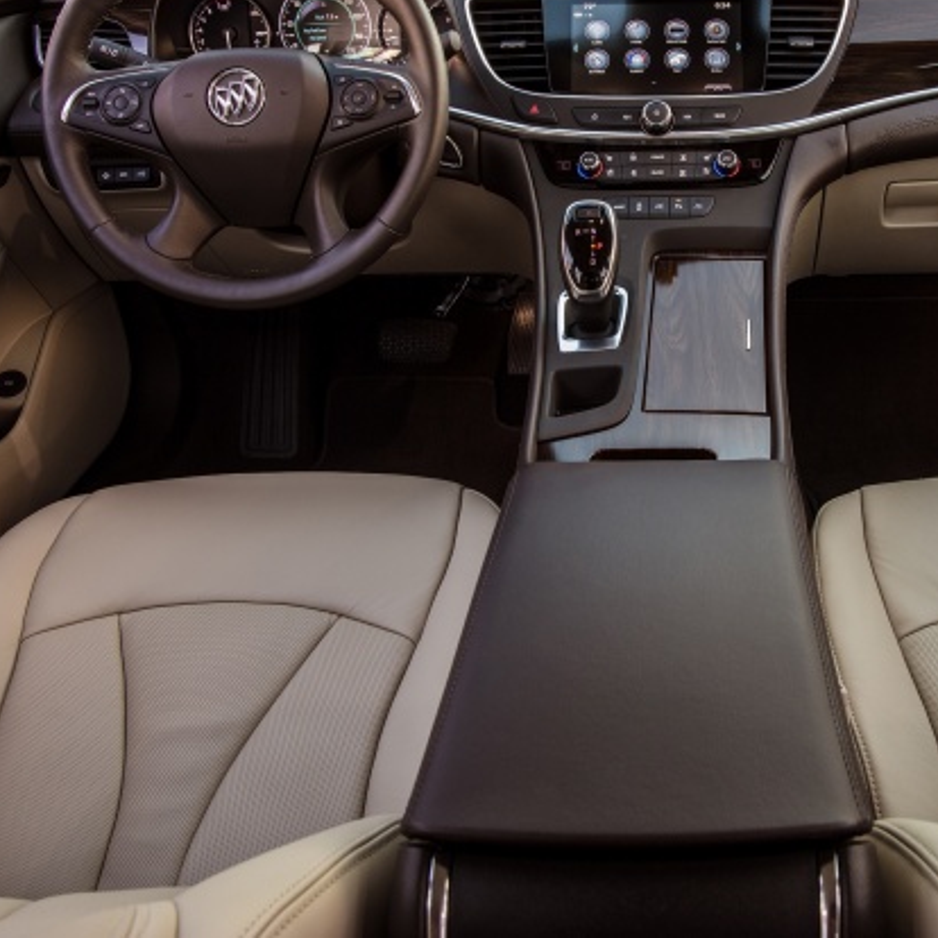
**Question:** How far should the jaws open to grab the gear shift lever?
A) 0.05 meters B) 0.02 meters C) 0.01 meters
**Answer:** A

